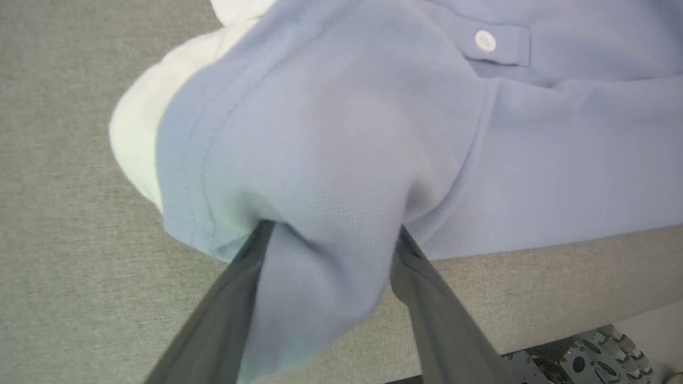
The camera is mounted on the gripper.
For the log: distance between the spot at (105, 201) and the spot at (621, 277) (centimeters)? Just the number. -> 33
Could you estimate how far the spot at (105, 201) is from the camera (centimeters)? Just the number. -> 13
what's the real distance the spot at (602, 225) to the spot at (620, 184)
Use centimeters. Just the number. -> 3
Of the two, the spot at (145, 334) and the spot at (602, 225), which is closest to the camera? -> spot at (145, 334)
